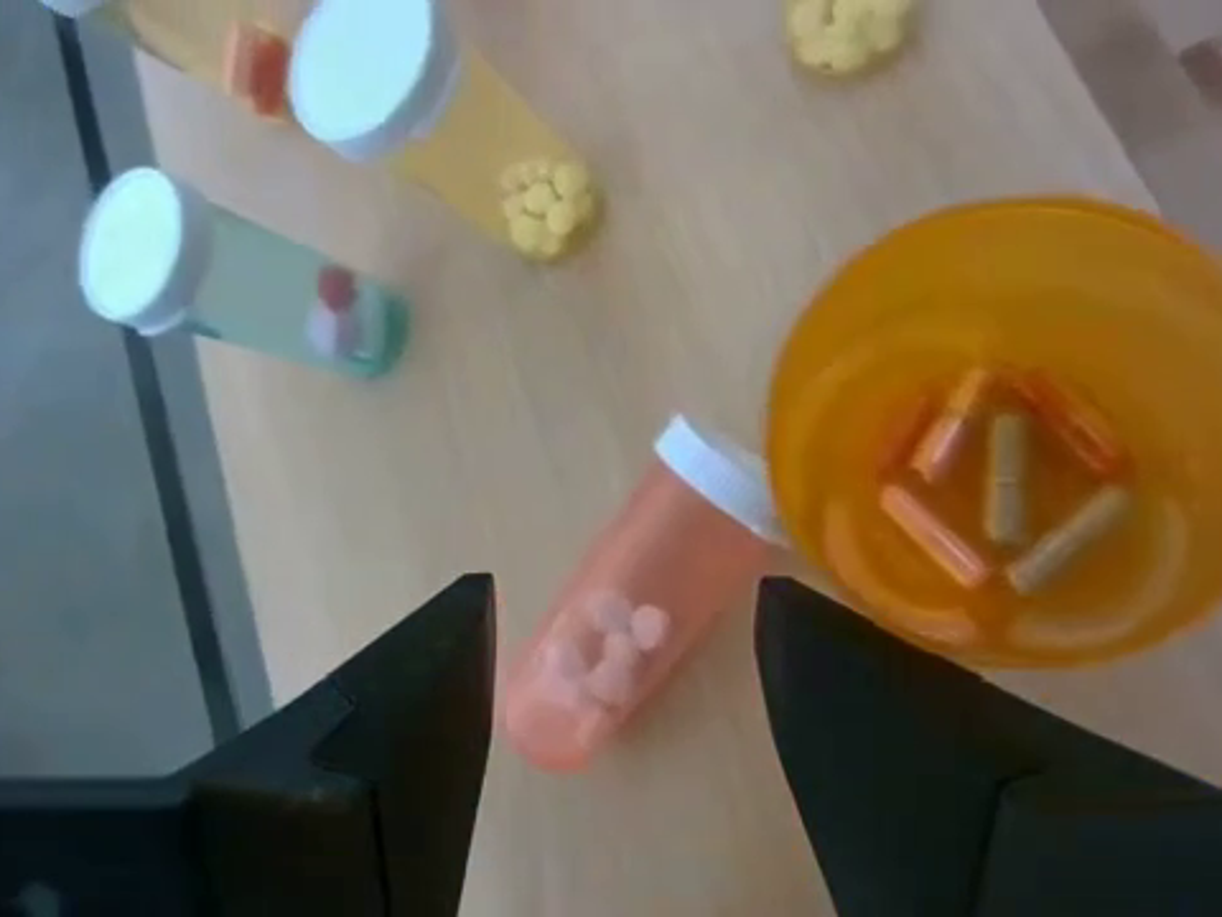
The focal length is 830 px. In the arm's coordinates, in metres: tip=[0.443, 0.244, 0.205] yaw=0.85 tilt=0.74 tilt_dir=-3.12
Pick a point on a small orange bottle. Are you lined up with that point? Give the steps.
Small orange bottle: at (612, 648)
Going straight down, the gripper lands at: (719, 609)
Error right in the image: about -0.018 m
Error up in the image: about -0.007 m
Image right, in the arm's axes = (cos(yaw), sin(yaw)) = (cos(0.85), sin(0.85)) = (0.660, 0.751)
Image up, in the arm's axes = (-sin(yaw), cos(yaw)) = (-0.751, 0.660)
Move = error right * image right + error up * image up = -0.018 * (0.660, 0.751) + (-0.007) * (-0.751, 0.660) = (-0.007, -0.018) m
Goal = tip + move = (0.443, 0.244) + (-0.007, -0.018) = (0.436, 0.226) m
Length of the move = sqrt((-0.007)^2 + (-0.018)^2) = 0.019 m
Lined up (within 0.02 m)? 0.019 < 0.02, so yes
